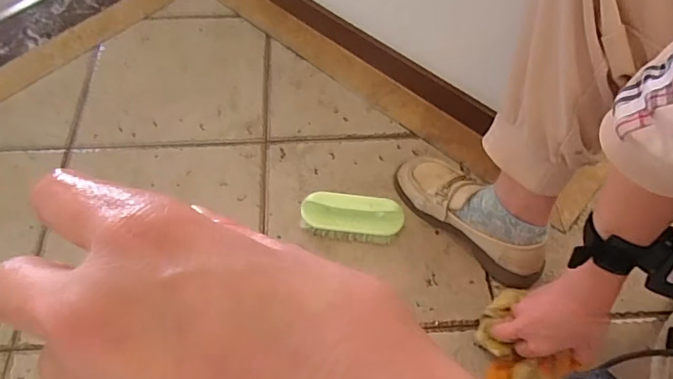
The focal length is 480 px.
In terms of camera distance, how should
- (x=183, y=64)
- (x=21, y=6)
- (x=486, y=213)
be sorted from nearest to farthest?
1. (x=486, y=213)
2. (x=183, y=64)
3. (x=21, y=6)

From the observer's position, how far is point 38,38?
2.923 ft

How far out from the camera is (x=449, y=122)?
77.8cm

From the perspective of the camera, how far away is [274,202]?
0.695 m

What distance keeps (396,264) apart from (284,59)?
1.425 ft

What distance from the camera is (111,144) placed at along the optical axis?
2.475 ft

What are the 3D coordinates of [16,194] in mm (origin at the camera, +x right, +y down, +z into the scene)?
(-470, 7, 703)

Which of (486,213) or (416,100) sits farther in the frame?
(416,100)

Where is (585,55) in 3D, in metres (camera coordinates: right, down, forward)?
(0.216, -0.116, 0.415)

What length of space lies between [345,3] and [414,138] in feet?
0.852

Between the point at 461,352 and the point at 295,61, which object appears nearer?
the point at 461,352

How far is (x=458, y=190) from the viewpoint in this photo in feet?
2.063

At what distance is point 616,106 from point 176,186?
57.6 cm

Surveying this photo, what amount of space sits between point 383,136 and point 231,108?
0.838 feet

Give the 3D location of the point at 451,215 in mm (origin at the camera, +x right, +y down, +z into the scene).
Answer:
(152, 34, 629)

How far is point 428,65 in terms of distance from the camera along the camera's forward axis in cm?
77.1

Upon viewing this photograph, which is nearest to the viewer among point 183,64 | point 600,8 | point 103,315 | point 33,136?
point 103,315

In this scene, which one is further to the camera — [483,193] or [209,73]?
[209,73]

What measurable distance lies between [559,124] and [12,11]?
1.034 meters

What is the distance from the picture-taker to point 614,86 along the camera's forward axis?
1.327ft

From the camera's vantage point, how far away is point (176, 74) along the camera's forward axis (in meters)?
0.836

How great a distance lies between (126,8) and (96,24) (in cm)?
6.8

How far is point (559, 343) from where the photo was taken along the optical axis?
1.632ft
